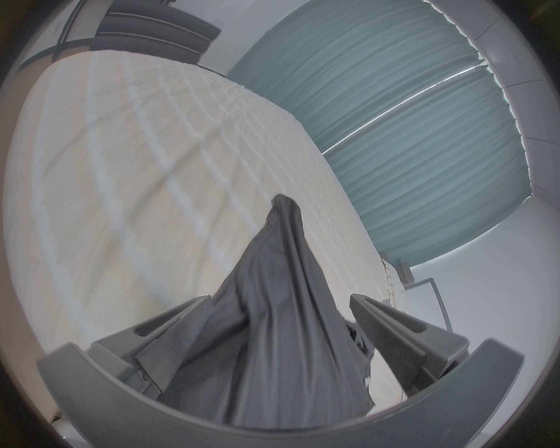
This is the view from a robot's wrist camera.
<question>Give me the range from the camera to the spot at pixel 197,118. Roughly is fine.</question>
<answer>~233 mm.</answer>
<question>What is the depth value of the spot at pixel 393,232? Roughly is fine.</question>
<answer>~1474 mm.</answer>
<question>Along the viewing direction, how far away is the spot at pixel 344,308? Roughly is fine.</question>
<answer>~341 mm.</answer>
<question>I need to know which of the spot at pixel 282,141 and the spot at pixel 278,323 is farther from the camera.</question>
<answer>The spot at pixel 282,141.</answer>
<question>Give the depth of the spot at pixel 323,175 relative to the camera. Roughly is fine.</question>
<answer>~798 mm.</answer>
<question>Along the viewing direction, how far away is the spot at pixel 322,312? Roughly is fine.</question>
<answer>~254 mm.</answer>
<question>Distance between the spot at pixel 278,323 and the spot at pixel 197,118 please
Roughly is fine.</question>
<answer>~375 mm.</answer>
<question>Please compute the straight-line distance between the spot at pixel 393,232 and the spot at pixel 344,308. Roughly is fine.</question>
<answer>~1612 mm.</answer>
